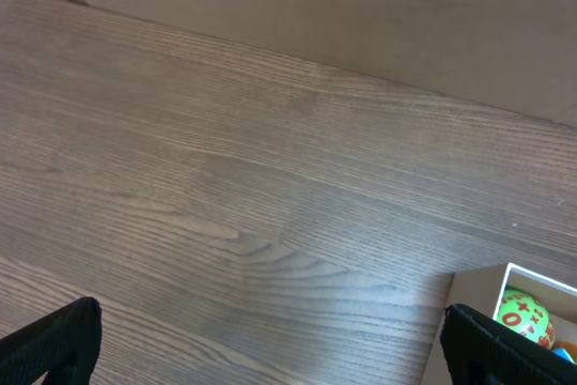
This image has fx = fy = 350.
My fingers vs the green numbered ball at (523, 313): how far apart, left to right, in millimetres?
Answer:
223 to the right
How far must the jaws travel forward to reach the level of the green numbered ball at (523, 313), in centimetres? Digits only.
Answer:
16.0
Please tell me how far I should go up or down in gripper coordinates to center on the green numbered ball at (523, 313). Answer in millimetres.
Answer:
161 down
